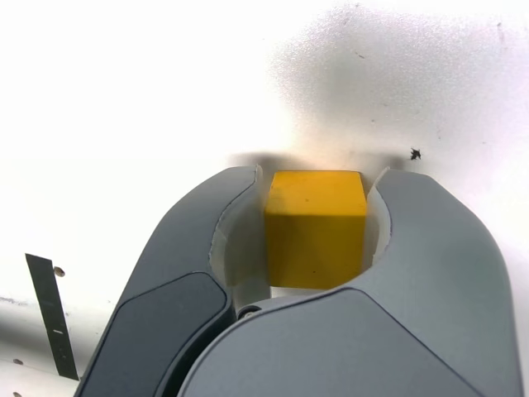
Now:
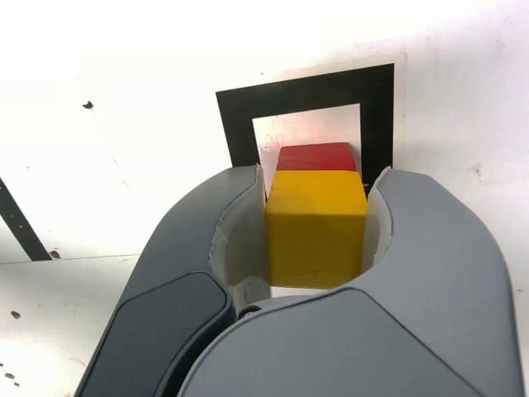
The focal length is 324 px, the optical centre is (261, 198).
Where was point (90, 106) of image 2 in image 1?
hidden
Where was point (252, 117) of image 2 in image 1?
hidden
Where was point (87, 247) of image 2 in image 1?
hidden
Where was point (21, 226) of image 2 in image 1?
[64, 356]
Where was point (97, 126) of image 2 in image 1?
hidden
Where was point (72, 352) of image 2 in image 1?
out of view
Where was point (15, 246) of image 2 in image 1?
[49, 363]
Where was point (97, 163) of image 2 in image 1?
hidden
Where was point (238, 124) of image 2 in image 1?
hidden
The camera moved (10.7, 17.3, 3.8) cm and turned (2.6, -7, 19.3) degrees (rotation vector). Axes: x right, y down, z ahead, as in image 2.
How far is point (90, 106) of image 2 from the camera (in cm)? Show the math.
Match in image 1: hidden, so can't triangulate
Estimated depth ≈ 19.5 cm
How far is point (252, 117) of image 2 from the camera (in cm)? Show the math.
Match in image 1: hidden, so can't triangulate
Estimated depth ≈ 18.8 cm
